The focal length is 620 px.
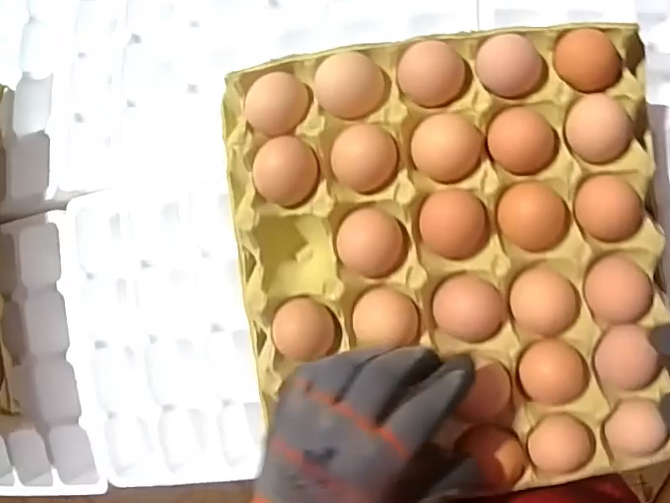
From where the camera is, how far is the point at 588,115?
1.163 ft

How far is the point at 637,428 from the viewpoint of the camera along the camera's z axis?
0.349 m

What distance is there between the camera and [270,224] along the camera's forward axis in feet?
1.295

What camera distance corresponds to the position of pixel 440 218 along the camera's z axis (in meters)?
0.369

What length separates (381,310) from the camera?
373 mm

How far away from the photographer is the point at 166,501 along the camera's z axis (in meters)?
1.427

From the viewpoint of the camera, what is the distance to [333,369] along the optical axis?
1.034 ft

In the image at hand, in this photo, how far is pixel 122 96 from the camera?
508mm

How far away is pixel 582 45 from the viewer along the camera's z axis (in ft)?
1.158

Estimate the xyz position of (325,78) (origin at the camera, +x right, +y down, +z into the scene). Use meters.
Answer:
(-0.011, -0.106, 0.378)
